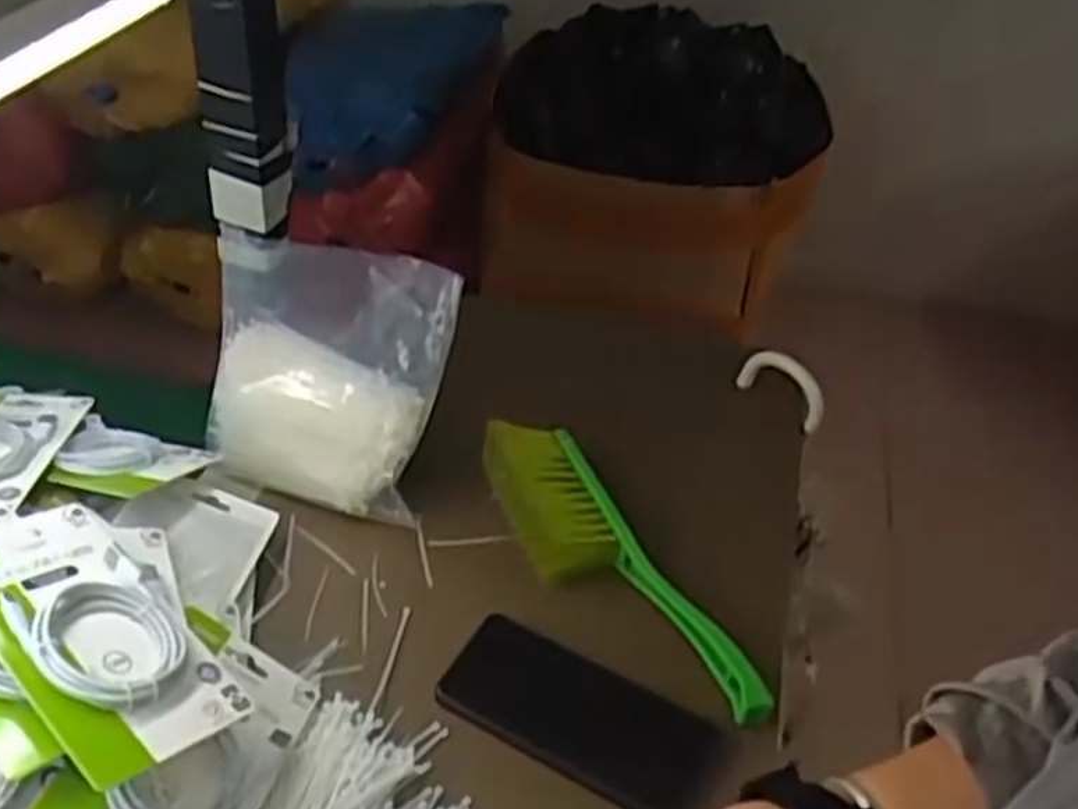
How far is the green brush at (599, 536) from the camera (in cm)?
73.2
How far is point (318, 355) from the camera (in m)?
0.743
